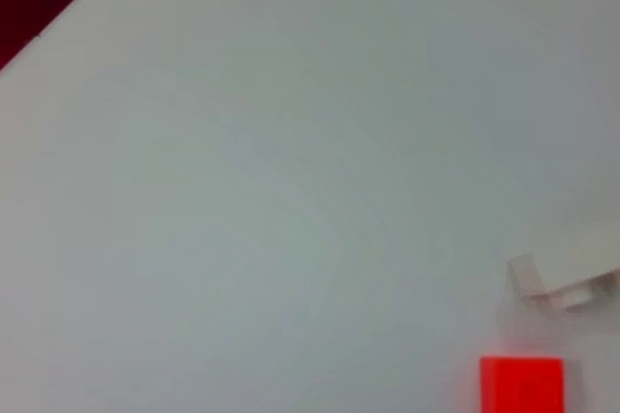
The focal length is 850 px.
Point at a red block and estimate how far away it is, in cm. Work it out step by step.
Location: (522, 389)
Opposite edges: (481, 394), (563, 394)
Apparent size = 563 − 481 = 82 px
Actual size ≈ 1.7 cm
Distance from the camera = focal length × actual size / apparent size = 850 × 1.7 / 82 = 17.6 cm
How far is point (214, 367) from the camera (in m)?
0.189
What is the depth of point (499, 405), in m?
0.184
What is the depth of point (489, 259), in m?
0.197
